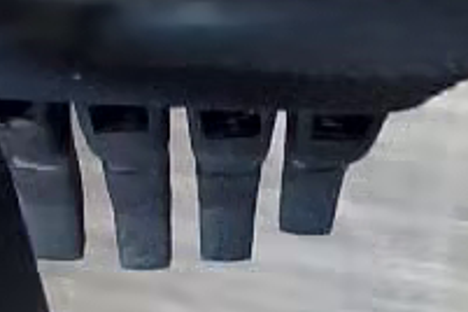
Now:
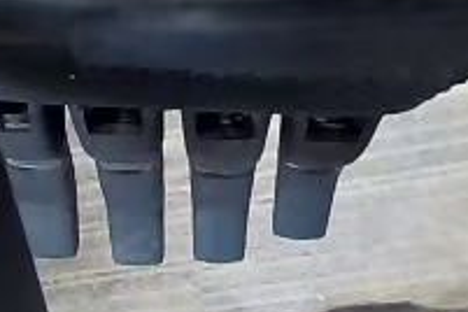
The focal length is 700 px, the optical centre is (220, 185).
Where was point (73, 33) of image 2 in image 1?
on the gripper
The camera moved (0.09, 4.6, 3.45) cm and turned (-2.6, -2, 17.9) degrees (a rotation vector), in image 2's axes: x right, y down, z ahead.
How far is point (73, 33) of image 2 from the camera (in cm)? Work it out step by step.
Match in image 1: it moves with the camera, so can't triangulate
Depth by eye ≈ 6.3 cm
